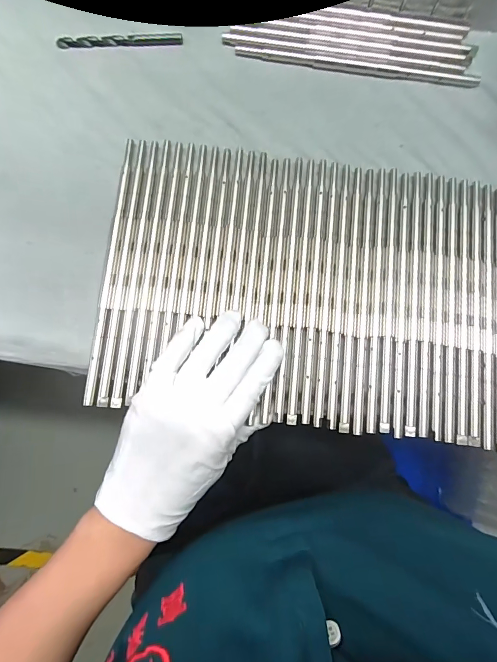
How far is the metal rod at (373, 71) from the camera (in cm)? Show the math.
Edges: (235, 54), (479, 82)
Physical size ≈ 21.2 cm
Size in pixels = sqrt((479 - 235)^2 + (82 - 54)^2) = 246 px
Focal length ≈ 360 px
Depth = focal length * physical size / size in pixels = 360 * 21.2 / 246 = 31.0 cm
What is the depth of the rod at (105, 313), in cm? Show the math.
Edges: (133, 145), (90, 406)
Physical size ≈ 20.4 cm
Size in pixels = sqrt((133 - 90)^2 + (406 - 145)^2) = 265 px
Depth = focal length * physical size / size in pixels = 360 * 20.4 / 265 = 27.7 cm
